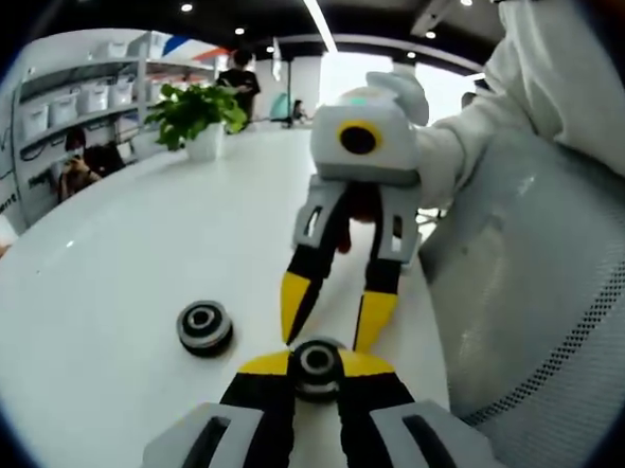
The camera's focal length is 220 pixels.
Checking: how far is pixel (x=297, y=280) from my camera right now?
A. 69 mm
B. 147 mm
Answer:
B
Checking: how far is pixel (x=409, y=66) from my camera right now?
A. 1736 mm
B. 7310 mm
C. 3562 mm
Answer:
C
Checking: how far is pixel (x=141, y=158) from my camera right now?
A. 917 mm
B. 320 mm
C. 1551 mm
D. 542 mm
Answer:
A
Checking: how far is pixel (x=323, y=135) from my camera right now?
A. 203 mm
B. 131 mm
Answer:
B
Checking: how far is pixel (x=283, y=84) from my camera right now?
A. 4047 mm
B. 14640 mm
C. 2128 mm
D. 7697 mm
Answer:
A
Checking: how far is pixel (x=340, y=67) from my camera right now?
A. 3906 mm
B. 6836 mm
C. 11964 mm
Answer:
A
